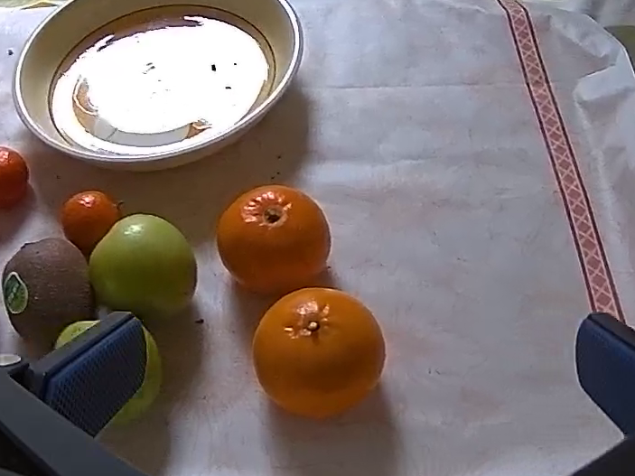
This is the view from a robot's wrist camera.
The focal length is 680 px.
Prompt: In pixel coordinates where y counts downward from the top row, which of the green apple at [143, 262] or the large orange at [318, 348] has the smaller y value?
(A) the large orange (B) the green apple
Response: B

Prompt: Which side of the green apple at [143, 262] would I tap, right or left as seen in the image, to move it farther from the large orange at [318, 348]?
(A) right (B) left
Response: A

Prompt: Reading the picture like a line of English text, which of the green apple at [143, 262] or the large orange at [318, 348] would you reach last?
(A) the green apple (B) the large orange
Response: B

